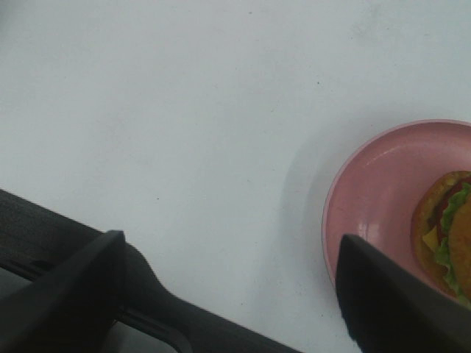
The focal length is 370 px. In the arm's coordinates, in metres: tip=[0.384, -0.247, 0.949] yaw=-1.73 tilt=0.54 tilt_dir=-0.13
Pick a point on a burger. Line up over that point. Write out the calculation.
Burger: at (440, 233)
Going straight down, the gripper lands at: (235, 239)
Gap right in the image ≈ 0.141 m
Gap up in the image ≈ 0.006 m
Image right, in the arm's axes = (cos(yaw), sin(yaw)) = (cos(-1.73), sin(-1.73)) = (-0.159, -0.987)
Image up, in the arm's axes = (-sin(yaw), cos(yaw)) = (0.987, -0.159)
Move = gap right × image right + gap up × image up = 0.141 × (-0.159, -0.987) + 0.006 × (0.987, -0.159) = (-0.016, -0.140) m
Goal = tip + move = (0.384, -0.247) + (-0.016, -0.140) = (0.368, -0.387) m
Length of the move = √((-0.016)² + (-0.140)²) = 0.141 m
Lined up before the move (within 0.02 m)? 0.141 ≥ 0.02, so no
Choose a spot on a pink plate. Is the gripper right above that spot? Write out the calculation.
Pink plate: at (377, 190)
Going straight down, the gripper lands at: (235, 239)
Gap right in the image ≈ 0.121 m
Gap up in the image ≈ 0.042 m
Image right, in the arm's axes = (cos(yaw), sin(yaw)) = (cos(-1.73), sin(-1.73)) = (-0.159, -0.987)
Image up, in the arm's axes = (-sin(yaw), cos(yaw)) = (0.987, -0.159)
Move = gap right × image right + gap up × image up = 0.121 × (-0.159, -0.987) + 0.042 × (0.987, -0.159) = (0.022, -0.126) m
Goal = tip + move = (0.384, -0.247) + (0.022, -0.126) = (0.406, -0.373) m
Length of the move = √(0.022² + (-0.126)²) = 0.128 m
Lined up (within 0.02 m)? 0.128 ≥ 0.02, so no
